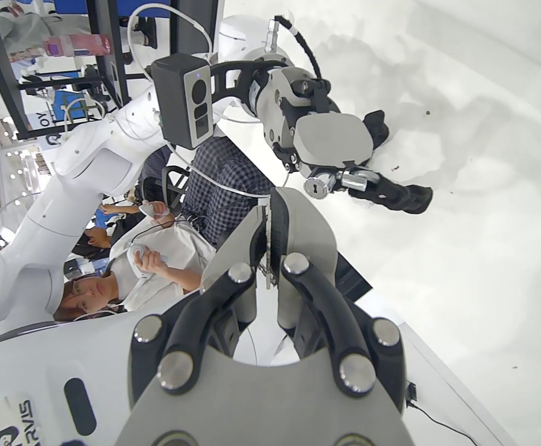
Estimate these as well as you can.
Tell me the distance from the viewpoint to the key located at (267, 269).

About 123 mm.

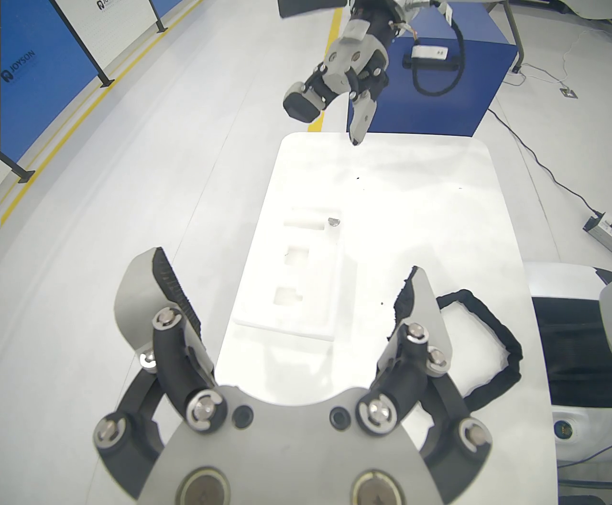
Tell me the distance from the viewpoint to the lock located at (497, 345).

About 392 mm.

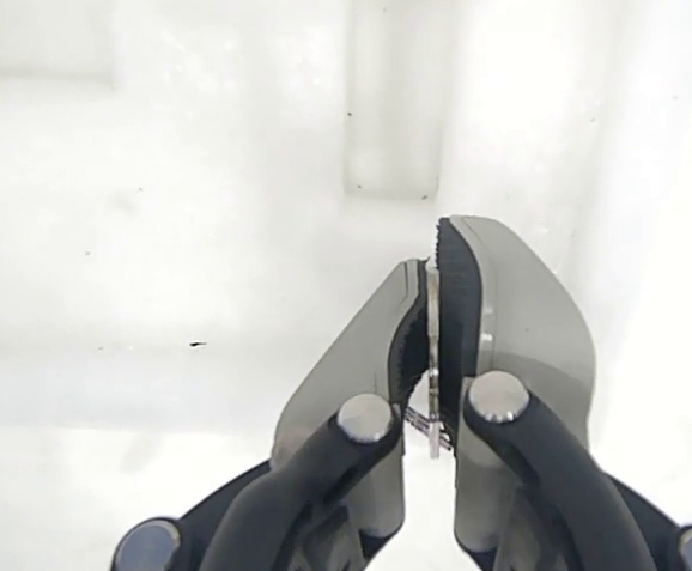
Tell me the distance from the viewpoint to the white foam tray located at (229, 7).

About 135 mm.

